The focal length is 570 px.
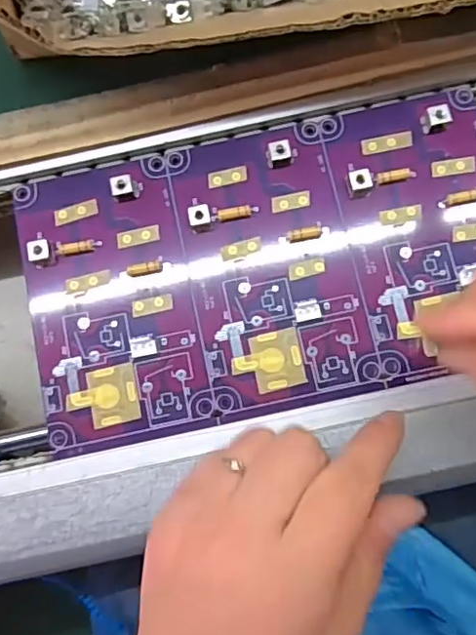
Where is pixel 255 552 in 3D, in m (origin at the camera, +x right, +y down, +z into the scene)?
(0.006, 0.077, 0.195)

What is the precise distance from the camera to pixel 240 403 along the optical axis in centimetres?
28.5

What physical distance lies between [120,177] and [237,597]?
0.655ft

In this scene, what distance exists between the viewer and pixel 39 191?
0.997 feet

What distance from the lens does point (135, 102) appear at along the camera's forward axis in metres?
0.29

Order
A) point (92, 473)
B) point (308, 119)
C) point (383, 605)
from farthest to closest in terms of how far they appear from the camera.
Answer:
point (383, 605)
point (308, 119)
point (92, 473)

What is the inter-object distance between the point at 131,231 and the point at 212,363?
80mm

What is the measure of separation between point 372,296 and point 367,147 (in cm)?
7.9

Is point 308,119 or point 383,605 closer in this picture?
point 308,119

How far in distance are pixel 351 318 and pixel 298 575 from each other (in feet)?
0.43

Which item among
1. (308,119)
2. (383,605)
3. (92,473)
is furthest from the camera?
(383,605)

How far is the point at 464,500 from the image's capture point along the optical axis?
1.435 ft

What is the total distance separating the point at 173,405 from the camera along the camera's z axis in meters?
0.29

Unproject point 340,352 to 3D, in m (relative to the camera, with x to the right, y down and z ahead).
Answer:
(0.051, 0.017, 0.286)

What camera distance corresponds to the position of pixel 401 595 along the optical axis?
38.1 cm

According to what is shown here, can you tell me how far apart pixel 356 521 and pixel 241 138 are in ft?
0.65

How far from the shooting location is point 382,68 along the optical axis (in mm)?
292

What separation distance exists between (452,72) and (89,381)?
0.813 ft

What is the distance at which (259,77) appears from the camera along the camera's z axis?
11.41 inches

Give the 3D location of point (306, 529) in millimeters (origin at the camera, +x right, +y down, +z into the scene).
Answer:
(23, 71, 198)

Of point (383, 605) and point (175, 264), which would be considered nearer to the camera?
point (175, 264)

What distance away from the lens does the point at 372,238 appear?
29.2cm

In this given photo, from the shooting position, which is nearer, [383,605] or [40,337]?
[40,337]
